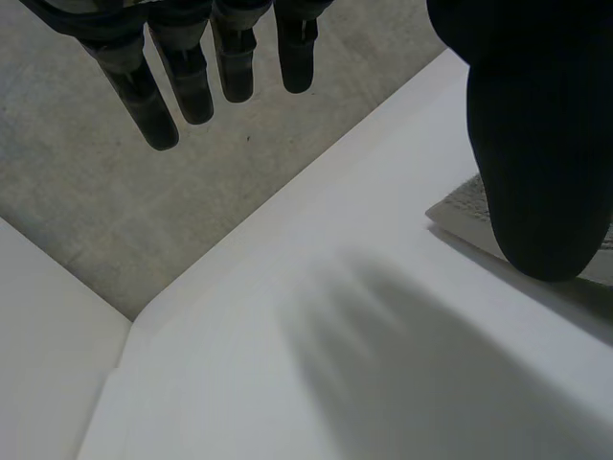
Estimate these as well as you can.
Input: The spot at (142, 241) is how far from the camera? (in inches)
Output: It's 24.6 inches away.
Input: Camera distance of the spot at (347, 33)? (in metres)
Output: It's roughly 0.614 metres from the lens.
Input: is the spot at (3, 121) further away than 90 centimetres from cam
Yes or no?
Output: No
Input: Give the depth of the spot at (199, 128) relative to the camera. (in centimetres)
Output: Close to 59.8 centimetres.
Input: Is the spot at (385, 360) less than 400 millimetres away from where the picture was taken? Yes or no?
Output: Yes
